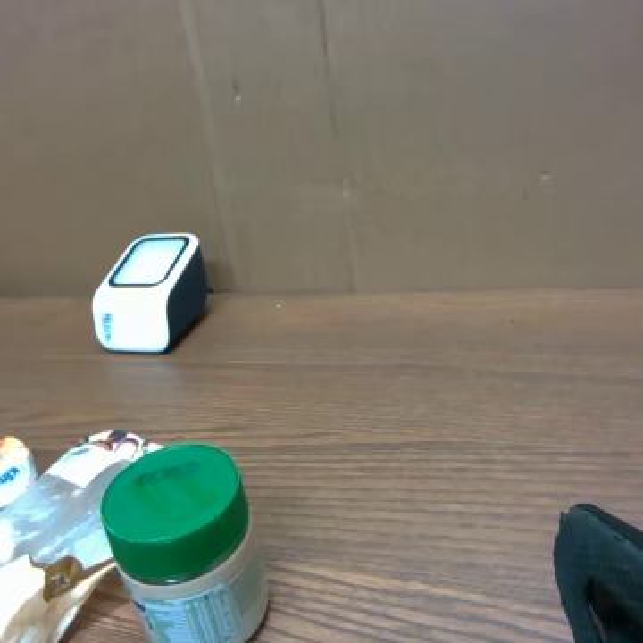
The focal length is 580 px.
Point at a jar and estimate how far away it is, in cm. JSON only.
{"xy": [175, 509], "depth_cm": 25.5}
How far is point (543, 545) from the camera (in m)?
0.306
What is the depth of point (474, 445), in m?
0.386
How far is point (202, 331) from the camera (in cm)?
61.7
